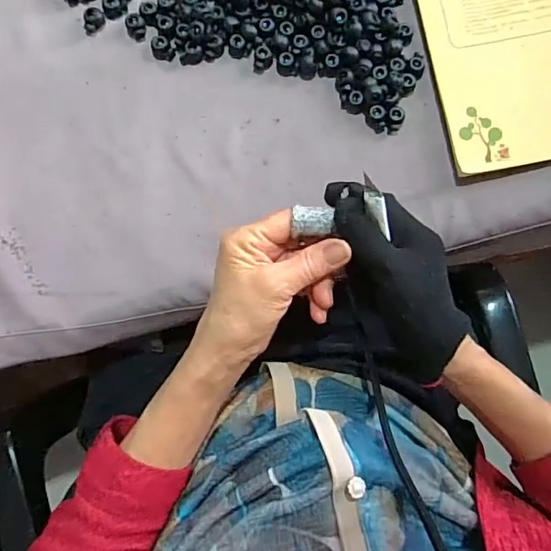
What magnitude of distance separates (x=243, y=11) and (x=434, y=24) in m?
0.160

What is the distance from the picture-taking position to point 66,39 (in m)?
0.434

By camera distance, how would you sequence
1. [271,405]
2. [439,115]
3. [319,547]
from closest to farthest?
[319,547], [271,405], [439,115]

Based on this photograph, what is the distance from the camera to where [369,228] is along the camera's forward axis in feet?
1.074

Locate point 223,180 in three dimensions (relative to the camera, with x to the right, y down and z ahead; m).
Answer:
(-0.041, -0.078, 0.420)

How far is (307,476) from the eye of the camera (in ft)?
1.064

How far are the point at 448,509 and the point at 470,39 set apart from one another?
353 millimetres

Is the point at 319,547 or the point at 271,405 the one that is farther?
the point at 271,405

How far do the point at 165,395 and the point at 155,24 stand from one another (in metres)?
0.299

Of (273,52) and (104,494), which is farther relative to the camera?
(273,52)

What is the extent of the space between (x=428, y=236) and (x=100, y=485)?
10.04 inches

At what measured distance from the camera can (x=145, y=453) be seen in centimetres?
32.8

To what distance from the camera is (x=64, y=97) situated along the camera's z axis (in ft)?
1.414

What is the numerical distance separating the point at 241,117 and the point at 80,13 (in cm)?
16.1

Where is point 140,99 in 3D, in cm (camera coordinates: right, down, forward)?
(-10.9, -14.6, 42.9)

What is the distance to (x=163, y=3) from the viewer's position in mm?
426

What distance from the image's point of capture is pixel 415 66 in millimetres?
405

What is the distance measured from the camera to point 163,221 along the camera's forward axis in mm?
420

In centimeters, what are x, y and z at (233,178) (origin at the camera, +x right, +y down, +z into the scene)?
(-3.2, -8.0, 42.0)

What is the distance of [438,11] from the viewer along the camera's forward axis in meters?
0.403

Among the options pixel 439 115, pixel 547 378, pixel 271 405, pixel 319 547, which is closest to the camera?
pixel 319 547

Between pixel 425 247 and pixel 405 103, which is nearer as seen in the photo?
pixel 425 247

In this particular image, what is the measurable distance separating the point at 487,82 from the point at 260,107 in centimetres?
18.9
